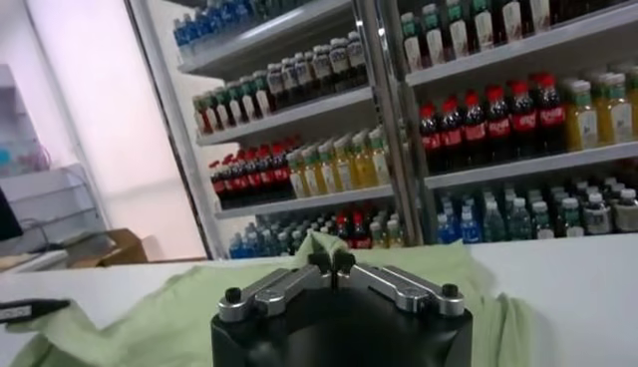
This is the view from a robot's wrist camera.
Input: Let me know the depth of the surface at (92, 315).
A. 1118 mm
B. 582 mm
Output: B
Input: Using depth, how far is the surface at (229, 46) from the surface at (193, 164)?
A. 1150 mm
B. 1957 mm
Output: A
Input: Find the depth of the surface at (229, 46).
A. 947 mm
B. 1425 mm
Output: B
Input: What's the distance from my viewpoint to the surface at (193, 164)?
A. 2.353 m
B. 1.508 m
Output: A
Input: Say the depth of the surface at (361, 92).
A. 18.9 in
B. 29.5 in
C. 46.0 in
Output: C
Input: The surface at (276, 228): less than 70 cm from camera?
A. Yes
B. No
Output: B
